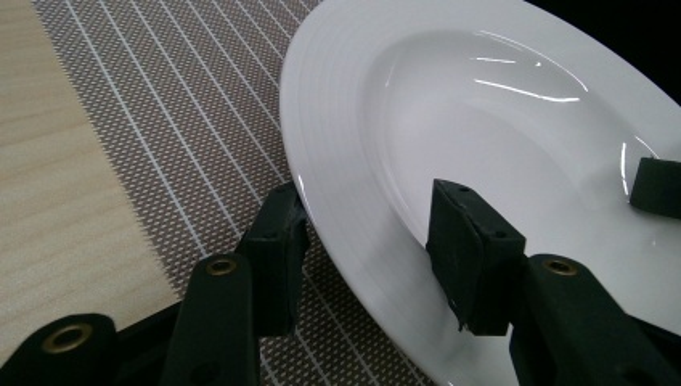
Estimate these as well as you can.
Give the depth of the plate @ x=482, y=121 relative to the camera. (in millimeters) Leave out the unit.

181

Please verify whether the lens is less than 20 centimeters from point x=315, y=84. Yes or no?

yes

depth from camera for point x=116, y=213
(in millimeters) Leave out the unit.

114

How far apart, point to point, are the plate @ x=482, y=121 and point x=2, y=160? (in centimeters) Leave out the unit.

19.8

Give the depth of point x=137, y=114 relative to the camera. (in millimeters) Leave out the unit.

136

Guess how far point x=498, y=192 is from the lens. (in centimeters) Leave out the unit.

16.4

